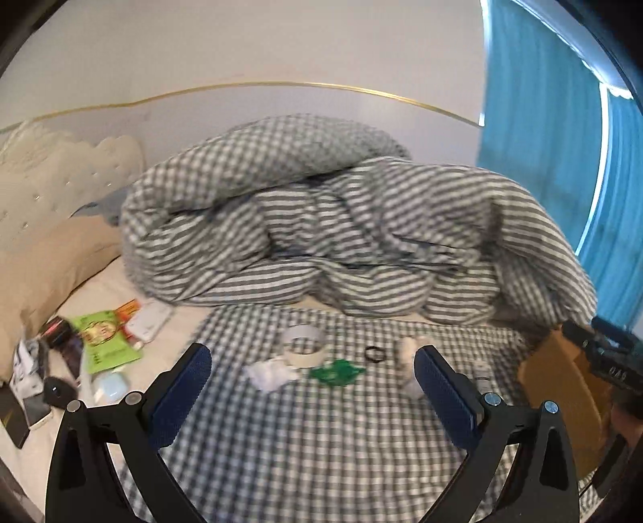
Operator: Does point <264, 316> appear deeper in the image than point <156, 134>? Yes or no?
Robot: no
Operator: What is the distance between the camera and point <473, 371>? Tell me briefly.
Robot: Point <473, 371> has a depth from the camera of 39.1 cm.
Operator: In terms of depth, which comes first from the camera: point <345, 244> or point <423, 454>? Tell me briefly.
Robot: In the comparison between point <345, 244> and point <423, 454>, the closer to the camera is point <423, 454>.
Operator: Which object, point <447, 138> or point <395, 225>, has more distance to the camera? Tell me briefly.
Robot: For point <447, 138> versus point <395, 225>, the deeper object is point <447, 138>.
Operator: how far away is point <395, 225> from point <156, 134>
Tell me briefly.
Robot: The actual distance between point <156, 134> and point <395, 225> is close to 148.0 cm.
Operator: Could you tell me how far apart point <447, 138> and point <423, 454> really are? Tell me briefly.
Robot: Point <447, 138> and point <423, 454> are 138.2 cm apart.
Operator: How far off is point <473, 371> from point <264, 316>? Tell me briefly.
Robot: Point <264, 316> and point <473, 371> are 43.7 cm apart.
